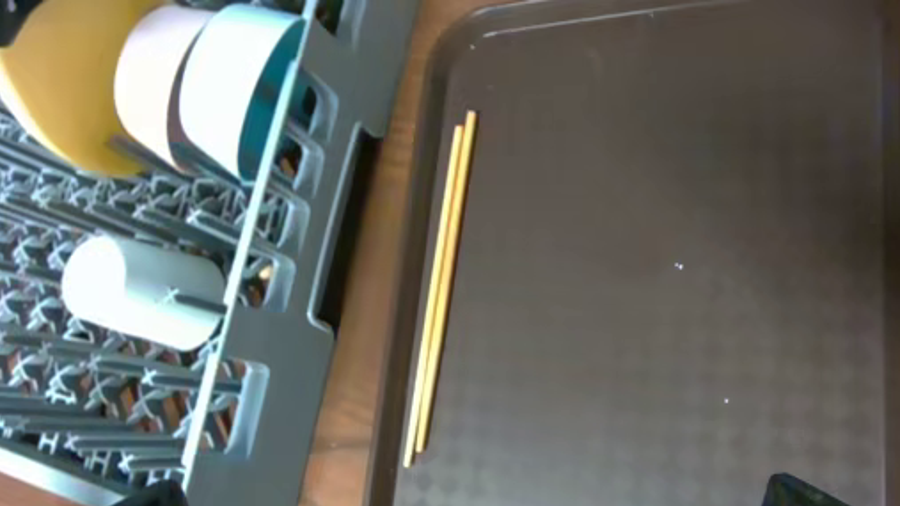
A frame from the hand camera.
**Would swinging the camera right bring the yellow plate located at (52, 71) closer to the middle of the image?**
No.

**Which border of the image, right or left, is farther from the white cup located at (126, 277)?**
Right.

